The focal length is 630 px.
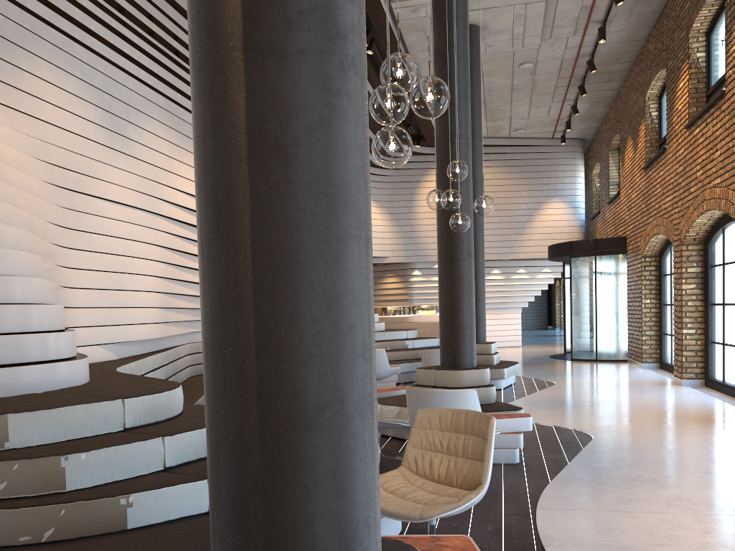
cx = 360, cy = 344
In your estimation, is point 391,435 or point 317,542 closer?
point 317,542

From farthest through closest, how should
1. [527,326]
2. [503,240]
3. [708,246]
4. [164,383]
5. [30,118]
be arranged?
[527,326] → [503,240] → [708,246] → [30,118] → [164,383]

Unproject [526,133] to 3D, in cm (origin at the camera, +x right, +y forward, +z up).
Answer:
(465, 1770, 590)

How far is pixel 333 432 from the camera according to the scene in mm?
1244

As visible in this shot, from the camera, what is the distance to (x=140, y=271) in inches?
272

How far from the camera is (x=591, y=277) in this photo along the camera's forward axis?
1431cm

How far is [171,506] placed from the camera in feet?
9.65

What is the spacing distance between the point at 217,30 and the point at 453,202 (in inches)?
160

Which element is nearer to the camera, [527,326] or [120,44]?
[120,44]

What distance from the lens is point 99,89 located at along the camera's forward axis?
248 inches

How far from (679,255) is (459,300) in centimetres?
531

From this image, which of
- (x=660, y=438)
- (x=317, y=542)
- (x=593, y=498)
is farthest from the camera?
(x=660, y=438)

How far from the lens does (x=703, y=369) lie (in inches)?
383

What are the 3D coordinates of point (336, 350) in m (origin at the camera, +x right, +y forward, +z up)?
(-0.05, 1.24, -0.01)

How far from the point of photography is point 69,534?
2732 millimetres

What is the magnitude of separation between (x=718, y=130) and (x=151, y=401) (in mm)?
7812

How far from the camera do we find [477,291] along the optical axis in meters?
10.7

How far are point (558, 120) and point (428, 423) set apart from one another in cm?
1515

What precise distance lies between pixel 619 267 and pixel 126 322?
11.1m

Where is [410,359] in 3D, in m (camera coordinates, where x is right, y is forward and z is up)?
(0.96, 11.94, -0.29)

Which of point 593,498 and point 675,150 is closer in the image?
point 593,498

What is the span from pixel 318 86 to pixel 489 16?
10.4m

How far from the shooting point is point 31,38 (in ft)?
17.6
